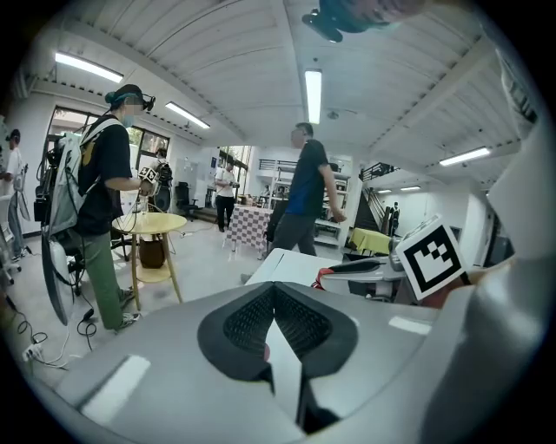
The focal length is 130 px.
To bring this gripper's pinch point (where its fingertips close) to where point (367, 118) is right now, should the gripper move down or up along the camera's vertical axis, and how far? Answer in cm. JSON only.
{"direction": "up", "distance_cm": 207.5}

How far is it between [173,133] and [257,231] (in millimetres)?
4323

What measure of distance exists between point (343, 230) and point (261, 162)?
4.773 meters

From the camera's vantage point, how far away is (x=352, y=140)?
2.921 m

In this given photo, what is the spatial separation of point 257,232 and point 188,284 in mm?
1167

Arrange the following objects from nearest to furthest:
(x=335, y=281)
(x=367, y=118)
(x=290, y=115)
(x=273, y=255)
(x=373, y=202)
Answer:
(x=335, y=281), (x=273, y=255), (x=367, y=118), (x=290, y=115), (x=373, y=202)

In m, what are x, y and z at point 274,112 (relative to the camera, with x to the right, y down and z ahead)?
(0.012, -2.378, 2.402)

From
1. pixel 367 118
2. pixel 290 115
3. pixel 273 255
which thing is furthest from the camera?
pixel 290 115

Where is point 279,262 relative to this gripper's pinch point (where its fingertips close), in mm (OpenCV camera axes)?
(9, 94, 336)

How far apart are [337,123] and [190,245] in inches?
154.27

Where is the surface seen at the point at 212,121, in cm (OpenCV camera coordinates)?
(-170.7, -272.5, 291.9)

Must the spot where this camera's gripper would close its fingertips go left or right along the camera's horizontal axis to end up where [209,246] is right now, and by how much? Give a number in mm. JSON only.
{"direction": "left", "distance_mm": 1203}

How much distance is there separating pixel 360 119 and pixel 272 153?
14.234 ft

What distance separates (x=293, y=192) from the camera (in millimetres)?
1059

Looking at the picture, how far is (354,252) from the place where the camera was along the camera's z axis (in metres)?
2.997

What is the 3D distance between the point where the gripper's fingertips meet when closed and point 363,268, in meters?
0.165

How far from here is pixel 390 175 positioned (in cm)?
404.1

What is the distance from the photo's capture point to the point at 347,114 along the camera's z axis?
77.25 inches

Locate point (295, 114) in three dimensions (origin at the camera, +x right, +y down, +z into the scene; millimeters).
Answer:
(460, -2298, 2356)

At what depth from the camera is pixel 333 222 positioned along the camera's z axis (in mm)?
3735

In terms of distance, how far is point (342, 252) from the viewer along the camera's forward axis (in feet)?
9.852

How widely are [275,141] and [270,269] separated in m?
4.163

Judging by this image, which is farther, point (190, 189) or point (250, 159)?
point (250, 159)

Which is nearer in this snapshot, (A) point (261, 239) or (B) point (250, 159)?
(A) point (261, 239)

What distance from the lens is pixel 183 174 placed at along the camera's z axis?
141.11 inches

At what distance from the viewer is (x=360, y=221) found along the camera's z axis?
502.8 cm

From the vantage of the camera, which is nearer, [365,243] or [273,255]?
[273,255]
